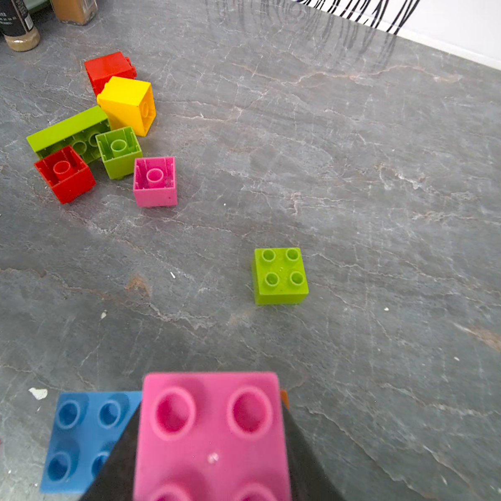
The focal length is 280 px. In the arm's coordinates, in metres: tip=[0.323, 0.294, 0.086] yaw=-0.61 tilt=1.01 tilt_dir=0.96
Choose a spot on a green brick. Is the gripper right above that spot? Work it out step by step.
Green brick: pixel (277, 268)
Going straight down, the gripper lands at: (211, 409)
Error right in the picture ≈ 0.045 m
Error up in the picture ≈ 0.081 m
Picture right, in the arm's axes = (cos(yaw), sin(yaw)) = (cos(-0.61), sin(-0.61)) = (0.820, -0.573)
Picture up, in the arm's axes = (-sin(yaw), cos(yaw)) = (0.573, 0.820)
Move = error right × picture right + error up × picture up = 0.045 × (0.820, -0.573) + 0.081 × (0.573, 0.820) = (0.083, 0.041) m
Goal = tip + move = (0.323, 0.294) + (0.083, 0.041) = (0.406, 0.335) m
Length of the move = √(0.083² + 0.041²) = 0.093 m
Lined up (within 0.02 m)? 0.093 ≥ 0.02, so no
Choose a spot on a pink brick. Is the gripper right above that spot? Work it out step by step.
Pink brick: pixel (210, 446)
Going straight down, the gripper lands at: (211, 409)
Error right in the picture ≈ -0.001 m
Error up in the picture ≈ -0.008 m
Picture right, in the arm's axes = (cos(yaw), sin(yaw)) = (cos(-0.61), sin(-0.61)) = (0.820, -0.573)
Picture up, in the arm's axes = (-sin(yaw), cos(yaw)) = (0.573, 0.820)
Move = error right × picture right + error up × picture up = -0.001 × (0.820, -0.573) + (-0.008) × (0.573, 0.820) = (-0.005, -0.006) m
Goal = tip + move = (0.323, 0.294) + (-0.005, -0.006) = (0.318, 0.288) m
Length of the move = √((-0.005)² + (-0.006)²) = 0.008 m
Lined up (within 0.02 m)? 0.008 < 0.02, so yes
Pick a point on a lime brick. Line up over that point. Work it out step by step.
Lime brick: pixel (118, 145)
Going straight down, the gripper lands at: (211, 409)
Error right in the picture ≈ -0.079 m
Error up in the picture ≈ 0.188 m
Picture right, in the arm's axes = (cos(yaw), sin(yaw)) = (cos(-0.61), sin(-0.61)) = (0.820, -0.573)
Picture up, in the arm's axes = (-sin(yaw), cos(yaw)) = (0.573, 0.820)
Move = error right × picture right + error up × picture up = -0.079 × (0.820, -0.573) + 0.188 × (0.573, 0.820) = (0.043, 0.199) m
Goal = tip + move = (0.323, 0.294) + (0.043, 0.199) = (0.366, 0.493) m
Length of the move = √(0.043² + 0.199²) = 0.204 m
Already lined up (within 0.02 m)? 0.204 ≥ 0.02, so no
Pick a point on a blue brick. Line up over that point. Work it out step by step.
Blue brick: pixel (93, 416)
Going straight down, the gripper lands at: (211, 409)
Error right in the picture ≈ -0.046 m
Error up in the picture ≈ -0.002 m
Picture right, in the arm's axes = (cos(yaw), sin(yaw)) = (cos(-0.61), sin(-0.61)) = (0.820, -0.573)
Picture up, in the arm's axes = (-sin(yaw), cos(yaw)) = (0.573, 0.820)
Move = error right × picture right + error up × picture up = -0.046 × (0.820, -0.573) + (-0.002) × (0.573, 0.820) = (-0.039, 0.025) m
Goal = tip + move = (0.323, 0.294) + (-0.039, 0.025) = (0.284, 0.319) m
Length of the move = √((-0.039)² + 0.025²) = 0.046 m
Already lined up (within 0.02 m)? 0.046 ≥ 0.02, so no
